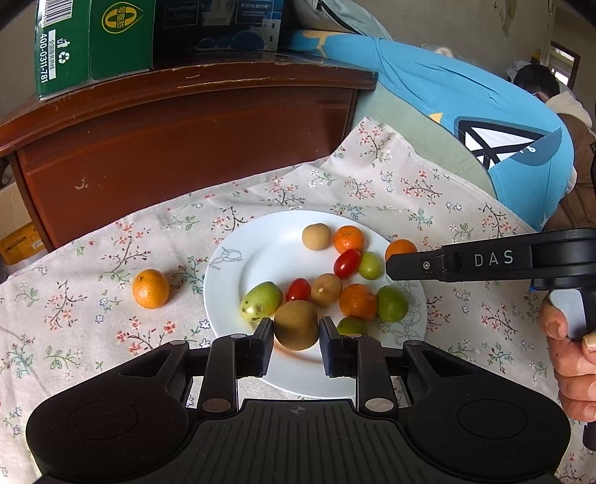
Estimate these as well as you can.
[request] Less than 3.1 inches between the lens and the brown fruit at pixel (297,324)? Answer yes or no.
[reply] No.
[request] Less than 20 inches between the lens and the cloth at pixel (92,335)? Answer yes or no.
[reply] Yes.
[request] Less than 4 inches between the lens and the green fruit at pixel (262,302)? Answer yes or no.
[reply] No.
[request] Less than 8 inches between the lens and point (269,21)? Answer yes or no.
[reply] No.
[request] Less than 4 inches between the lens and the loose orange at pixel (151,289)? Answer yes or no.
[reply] No.
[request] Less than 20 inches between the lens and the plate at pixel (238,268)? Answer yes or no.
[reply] Yes.
